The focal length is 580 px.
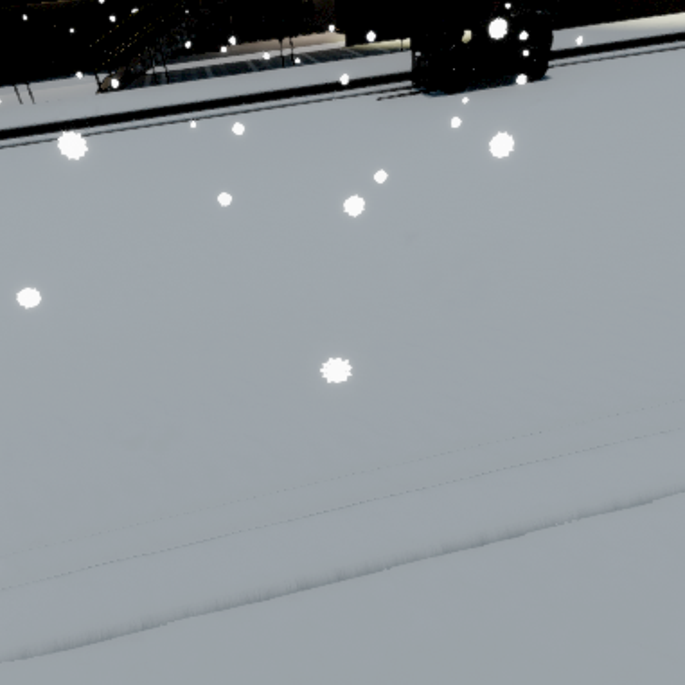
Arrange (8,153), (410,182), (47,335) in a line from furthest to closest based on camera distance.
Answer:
(8,153)
(410,182)
(47,335)

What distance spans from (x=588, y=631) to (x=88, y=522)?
2.50 metres

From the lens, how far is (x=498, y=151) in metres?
4.17

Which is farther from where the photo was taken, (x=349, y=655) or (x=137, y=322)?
(x=137, y=322)

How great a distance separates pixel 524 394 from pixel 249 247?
349 cm

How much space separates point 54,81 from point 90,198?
41.2 ft

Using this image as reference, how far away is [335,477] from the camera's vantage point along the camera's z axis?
3.22 metres

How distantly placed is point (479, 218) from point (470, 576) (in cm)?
461

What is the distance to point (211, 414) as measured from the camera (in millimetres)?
3803

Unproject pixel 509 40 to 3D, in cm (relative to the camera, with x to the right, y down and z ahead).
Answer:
(317, -573, 1146)

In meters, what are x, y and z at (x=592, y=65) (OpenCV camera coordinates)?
(5.33, -5.88, 12.87)

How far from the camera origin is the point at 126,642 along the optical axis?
2197 millimetres

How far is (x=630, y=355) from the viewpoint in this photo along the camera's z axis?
4002 millimetres

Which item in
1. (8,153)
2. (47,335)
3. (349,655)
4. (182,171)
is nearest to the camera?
(349,655)

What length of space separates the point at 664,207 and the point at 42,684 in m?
6.56

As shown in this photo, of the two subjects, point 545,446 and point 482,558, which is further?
point 545,446

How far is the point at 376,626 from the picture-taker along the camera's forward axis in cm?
218

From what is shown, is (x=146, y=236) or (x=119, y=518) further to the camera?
(x=146, y=236)

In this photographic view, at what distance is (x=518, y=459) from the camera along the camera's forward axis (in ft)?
10.3

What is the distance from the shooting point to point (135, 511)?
311 centimetres

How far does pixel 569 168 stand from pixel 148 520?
6591 millimetres

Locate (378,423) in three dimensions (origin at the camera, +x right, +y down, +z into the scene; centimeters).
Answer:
(22, 52, 359)

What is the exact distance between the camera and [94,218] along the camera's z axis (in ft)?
23.9
